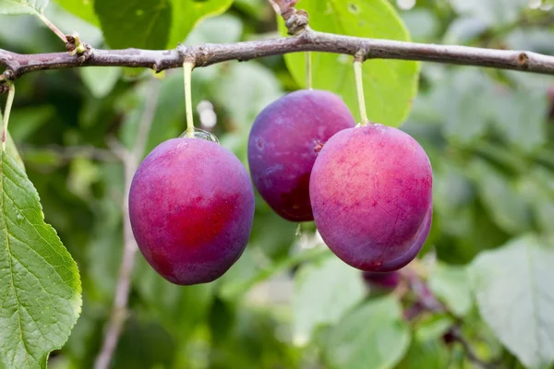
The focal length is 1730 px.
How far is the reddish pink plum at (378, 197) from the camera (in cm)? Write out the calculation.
Edge pixels: (370, 123), (370, 271)
Actual size ≈ 4.7 cm
Apparent size = 271 - 123 = 148 px
Depth = focal length × actual size / apparent size = 1730 × 4.7 / 148 = 54.9 cm
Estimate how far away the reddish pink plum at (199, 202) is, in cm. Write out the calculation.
Edge pixels: (189, 138), (189, 285)
Actual size ≈ 4.7 cm
Apparent size = 285 - 138 = 147 px
Depth = focal length × actual size / apparent size = 1730 × 4.7 / 147 = 55.3 cm
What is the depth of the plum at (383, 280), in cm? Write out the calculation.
Edge pixels: (363, 278), (400, 277)
Actual size ≈ 2.2 cm
Apparent size = √((400 - 363)² + (278 - 277)²) = 37 px
Depth = focal length × actual size / apparent size = 1730 × 2.2 / 37 = 102.9 cm
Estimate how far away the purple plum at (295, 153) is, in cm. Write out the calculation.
Edge pixels: (331, 92), (278, 214)
Actual size ≈ 4.5 cm
Apparent size = √((331 - 278)² + (214 - 92)²) = 133 px
Depth = focal length × actual size / apparent size = 1730 × 4.5 / 133 = 58.5 cm
